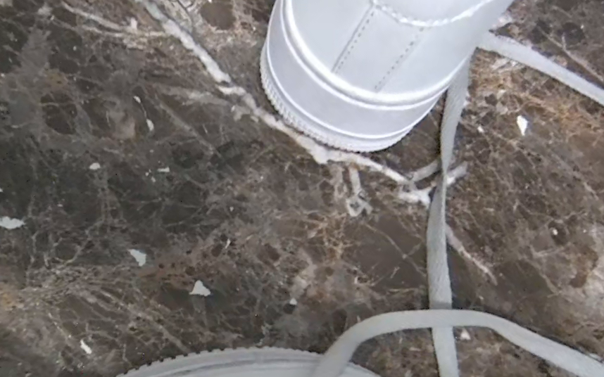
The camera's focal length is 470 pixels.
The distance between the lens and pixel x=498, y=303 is 0.226 meters.
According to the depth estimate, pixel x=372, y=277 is 0.212 meters from the camera.
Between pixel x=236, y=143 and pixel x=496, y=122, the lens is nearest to pixel x=236, y=143.
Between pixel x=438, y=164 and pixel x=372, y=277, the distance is 0.059 meters.
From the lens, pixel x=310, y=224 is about 0.211 meters away.
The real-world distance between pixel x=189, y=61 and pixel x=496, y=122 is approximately 0.141 meters.
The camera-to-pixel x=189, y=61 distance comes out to 0.218 meters.
